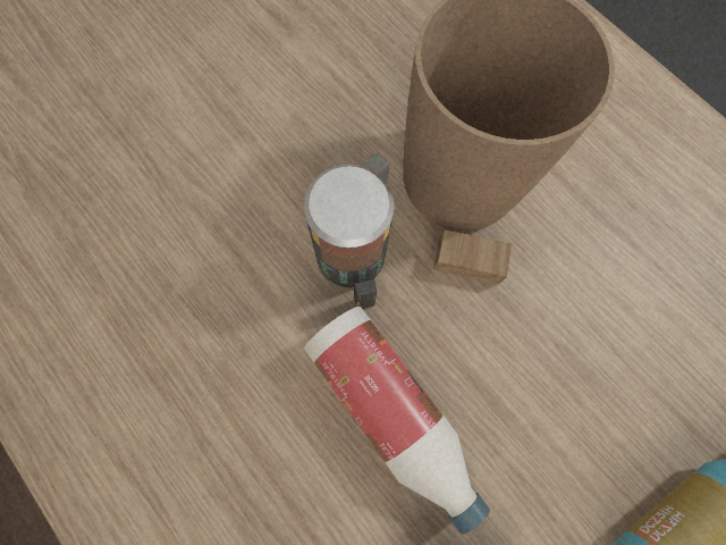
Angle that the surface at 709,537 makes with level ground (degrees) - 11 deg
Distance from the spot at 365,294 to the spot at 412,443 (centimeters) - 12.1 cm
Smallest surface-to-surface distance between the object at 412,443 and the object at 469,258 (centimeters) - 8.2 cm
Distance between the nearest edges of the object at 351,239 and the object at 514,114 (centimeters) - 4.2 cm
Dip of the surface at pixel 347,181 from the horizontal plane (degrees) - 0 deg
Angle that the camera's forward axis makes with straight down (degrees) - 16 deg
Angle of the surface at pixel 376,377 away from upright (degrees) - 86 deg
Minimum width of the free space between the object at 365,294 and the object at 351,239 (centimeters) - 1.0 cm
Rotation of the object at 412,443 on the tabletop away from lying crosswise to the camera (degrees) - 53 deg
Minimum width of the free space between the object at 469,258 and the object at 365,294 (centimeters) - 6.4 cm
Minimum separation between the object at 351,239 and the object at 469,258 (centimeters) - 4.8 cm
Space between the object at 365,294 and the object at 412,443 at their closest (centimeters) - 0.5 cm
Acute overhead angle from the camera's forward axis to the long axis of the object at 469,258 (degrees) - 80 deg
